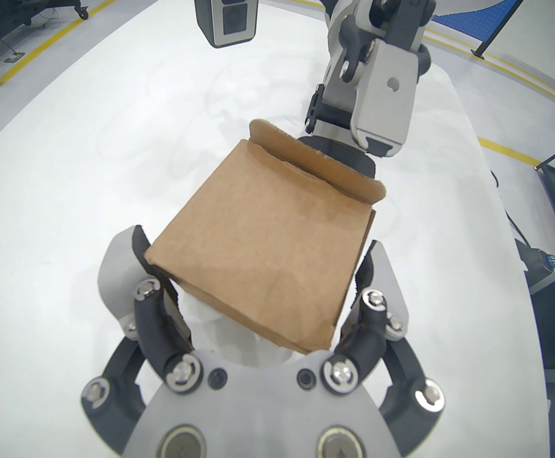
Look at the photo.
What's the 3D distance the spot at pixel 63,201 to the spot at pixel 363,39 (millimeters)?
238 millimetres.
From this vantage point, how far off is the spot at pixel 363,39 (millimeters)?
90 millimetres.
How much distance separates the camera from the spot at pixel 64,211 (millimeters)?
163 millimetres.
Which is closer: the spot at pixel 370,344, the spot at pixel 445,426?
The spot at pixel 370,344.
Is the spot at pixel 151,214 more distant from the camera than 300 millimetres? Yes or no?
No.
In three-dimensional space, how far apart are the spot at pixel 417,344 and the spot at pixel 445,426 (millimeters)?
60 millimetres.
